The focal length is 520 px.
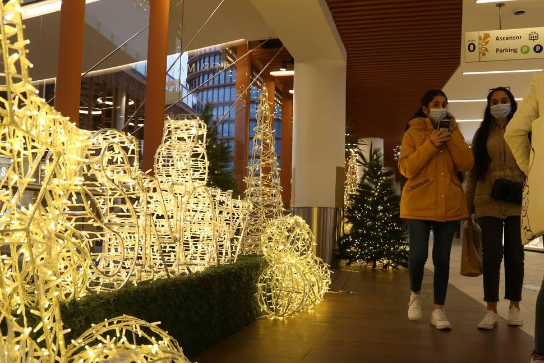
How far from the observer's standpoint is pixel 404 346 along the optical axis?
2963 millimetres

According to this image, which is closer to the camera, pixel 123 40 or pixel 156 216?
pixel 156 216

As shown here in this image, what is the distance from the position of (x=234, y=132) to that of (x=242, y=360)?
27.0 ft

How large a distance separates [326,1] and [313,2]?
29.6 inches

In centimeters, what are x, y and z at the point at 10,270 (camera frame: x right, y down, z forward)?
(-89, 30, 173)

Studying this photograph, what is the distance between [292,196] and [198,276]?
4.84 meters

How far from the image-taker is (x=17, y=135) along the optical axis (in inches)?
56.6

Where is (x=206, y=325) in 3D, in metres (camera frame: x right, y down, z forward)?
(-0.36, 0.79, 2.79)

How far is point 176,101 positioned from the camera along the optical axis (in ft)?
25.6

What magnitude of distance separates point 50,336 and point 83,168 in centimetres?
93

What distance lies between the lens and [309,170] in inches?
287

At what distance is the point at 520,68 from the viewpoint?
993cm

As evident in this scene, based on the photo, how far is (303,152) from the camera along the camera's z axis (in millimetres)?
7299

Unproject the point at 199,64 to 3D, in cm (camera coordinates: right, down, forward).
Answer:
(-124, -200, 892)

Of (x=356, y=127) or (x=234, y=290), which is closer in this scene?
(x=234, y=290)

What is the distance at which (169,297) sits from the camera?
7.84 ft

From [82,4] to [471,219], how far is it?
451 cm

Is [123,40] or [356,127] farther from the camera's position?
[356,127]

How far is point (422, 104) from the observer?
12.0 ft

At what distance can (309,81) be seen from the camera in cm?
739

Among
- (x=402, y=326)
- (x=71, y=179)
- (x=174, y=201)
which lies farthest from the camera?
(x=402, y=326)

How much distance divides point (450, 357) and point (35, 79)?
5053mm

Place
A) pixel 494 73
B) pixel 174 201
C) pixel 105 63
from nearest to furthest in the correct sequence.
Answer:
pixel 174 201 < pixel 105 63 < pixel 494 73
